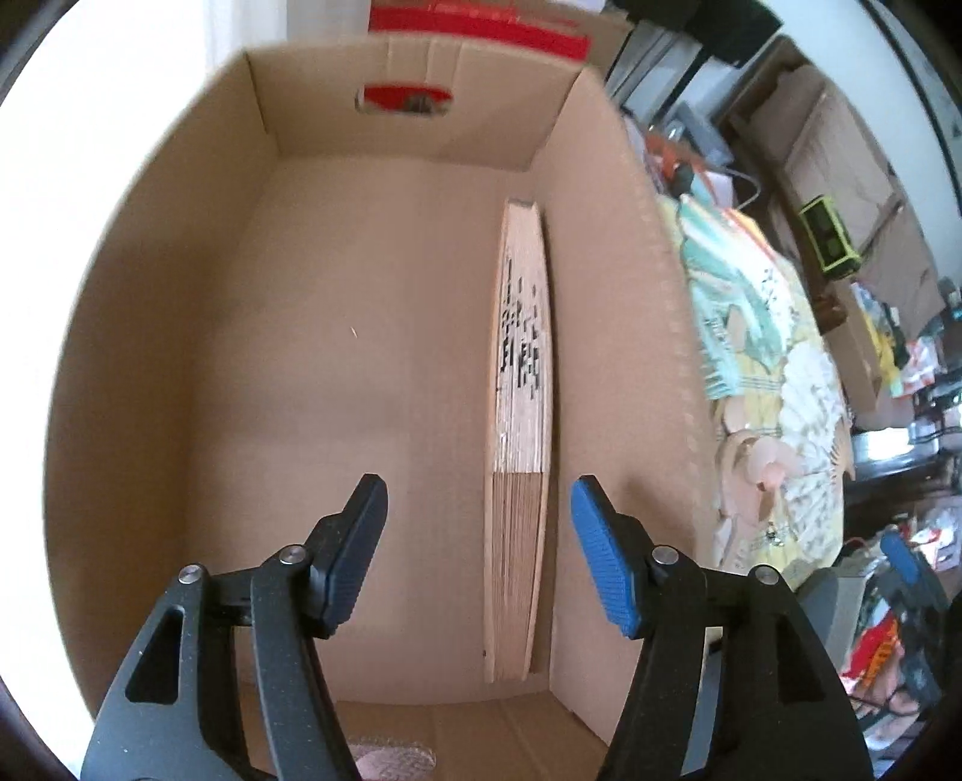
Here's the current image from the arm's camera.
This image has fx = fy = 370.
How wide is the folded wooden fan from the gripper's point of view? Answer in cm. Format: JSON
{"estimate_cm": 3}
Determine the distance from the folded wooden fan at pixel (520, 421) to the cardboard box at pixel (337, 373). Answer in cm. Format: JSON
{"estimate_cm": 10}
